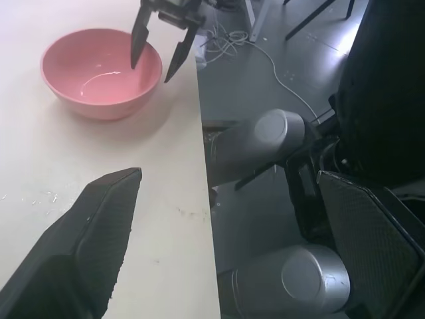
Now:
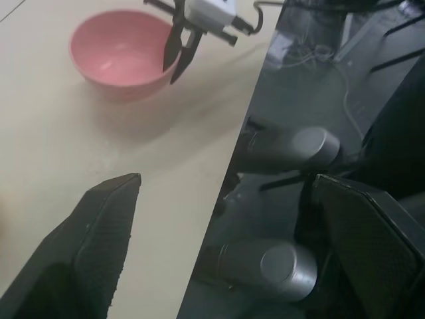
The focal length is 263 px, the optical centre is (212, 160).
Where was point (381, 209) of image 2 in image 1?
on the gripper
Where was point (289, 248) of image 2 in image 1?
[306, 254]
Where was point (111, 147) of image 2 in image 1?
hidden
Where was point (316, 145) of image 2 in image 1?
[281, 130]
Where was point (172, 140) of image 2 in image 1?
hidden
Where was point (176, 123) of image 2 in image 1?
hidden
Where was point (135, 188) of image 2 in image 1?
on the gripper
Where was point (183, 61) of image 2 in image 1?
moved
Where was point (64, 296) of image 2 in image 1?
on the gripper
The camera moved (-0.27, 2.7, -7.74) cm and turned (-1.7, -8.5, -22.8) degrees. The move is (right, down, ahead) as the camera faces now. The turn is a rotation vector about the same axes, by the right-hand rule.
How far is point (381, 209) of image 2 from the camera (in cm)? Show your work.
In image 1: it moves with the camera, so can't triangulate
Depth by eye ~ 6.8 cm
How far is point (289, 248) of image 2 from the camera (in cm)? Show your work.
In image 1: (306, 254)
Lens distortion: small
Corrected for the turn = (306, 254) rotated by (1.7, 8.5, 22.8) degrees = (305, 288)
Shift in y = 288 - 248 = 40 px
Pixels from centre = 288 - 160 = 128 px
Depth = (focal length * move down - pixels from centre * move ahead) / shift = (263 * 2.7 - 128 * (-7.74)) / 40 = (710.1 - (-990.72)) / 40 = 1700.82 / 40 = 42.5 cm
